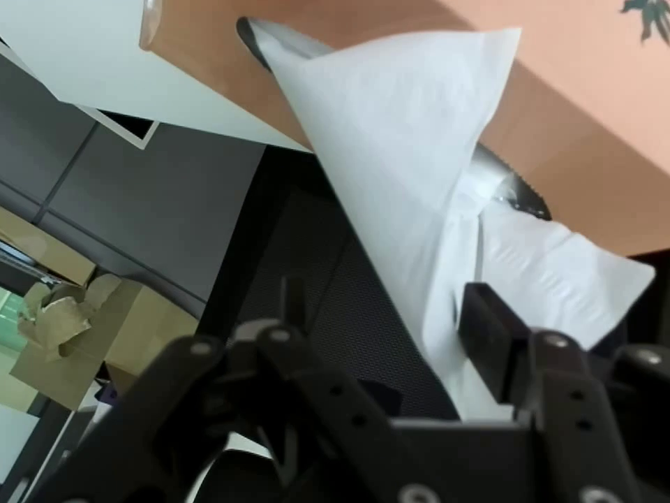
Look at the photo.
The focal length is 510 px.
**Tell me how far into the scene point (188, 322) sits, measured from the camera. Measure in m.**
1.484 m or so.

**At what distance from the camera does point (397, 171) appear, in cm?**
17.5 cm or so.

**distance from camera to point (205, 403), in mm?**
It's 108 mm away.

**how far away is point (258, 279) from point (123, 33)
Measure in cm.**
About 37.0 cm.

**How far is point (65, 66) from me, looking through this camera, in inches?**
It's 21.2 in away.

